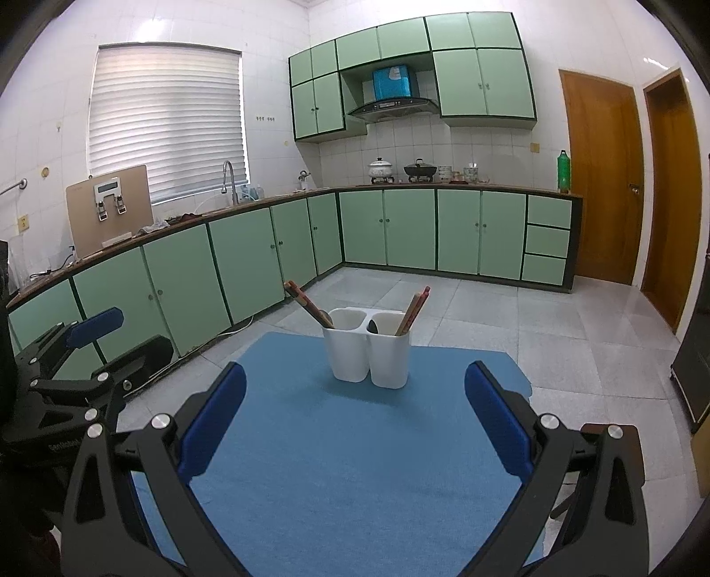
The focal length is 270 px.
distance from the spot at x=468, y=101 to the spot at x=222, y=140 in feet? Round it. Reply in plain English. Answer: The spot at x=468, y=101 and the spot at x=222, y=140 are 7 feet apart.
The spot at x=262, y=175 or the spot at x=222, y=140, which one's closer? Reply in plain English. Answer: When the spot at x=222, y=140 and the spot at x=262, y=175 are compared by distance to the camera, the closer is the spot at x=222, y=140.
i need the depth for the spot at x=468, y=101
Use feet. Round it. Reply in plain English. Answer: The spot at x=468, y=101 is at a depth of 5 feet.
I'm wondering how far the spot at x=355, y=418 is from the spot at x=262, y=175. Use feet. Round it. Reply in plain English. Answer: The distance of the spot at x=262, y=175 from the spot at x=355, y=418 is about 8 feet.
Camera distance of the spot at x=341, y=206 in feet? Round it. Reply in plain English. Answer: The spot at x=341, y=206 sits 8 feet from the camera.
